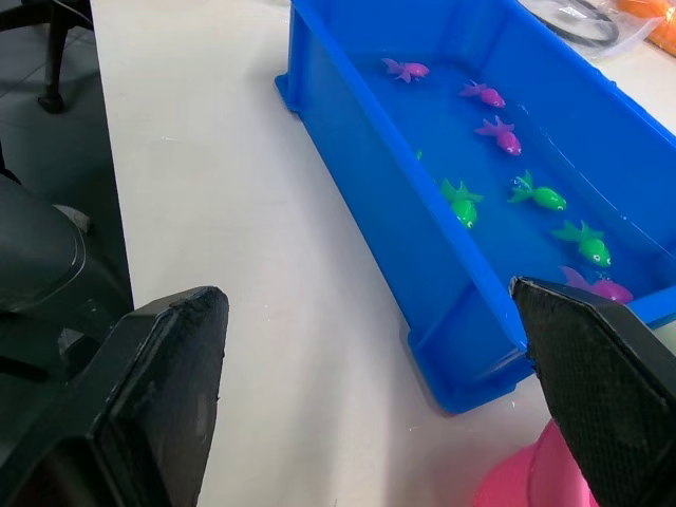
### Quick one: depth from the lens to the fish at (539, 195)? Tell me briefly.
The depth is 0.305 m.

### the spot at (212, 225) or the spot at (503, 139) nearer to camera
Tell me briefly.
Going with the spot at (212, 225).

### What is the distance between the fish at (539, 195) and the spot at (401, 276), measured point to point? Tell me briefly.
I get 0.149 m.

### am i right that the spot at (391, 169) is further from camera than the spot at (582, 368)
Yes

